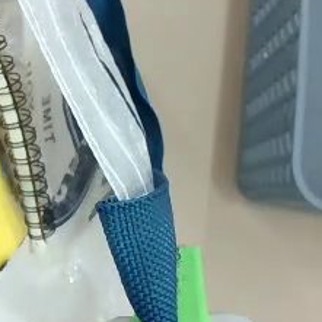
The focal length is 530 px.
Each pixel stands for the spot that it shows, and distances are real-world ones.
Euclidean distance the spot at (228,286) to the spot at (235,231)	4 cm.
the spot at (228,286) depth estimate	37 cm.
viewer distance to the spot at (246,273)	37 cm.
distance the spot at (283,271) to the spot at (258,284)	2 cm.
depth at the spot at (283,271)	38 cm.
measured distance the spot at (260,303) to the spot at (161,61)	19 cm.
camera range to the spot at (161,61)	38 cm.
